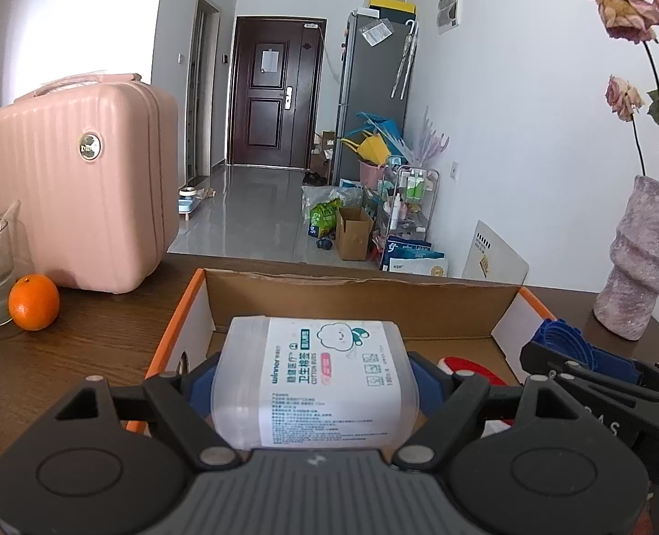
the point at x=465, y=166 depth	1.533 m
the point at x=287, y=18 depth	3.545 m
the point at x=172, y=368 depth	0.199 m
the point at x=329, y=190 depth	2.657 m
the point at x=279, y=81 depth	3.981 m
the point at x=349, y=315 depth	0.322 m
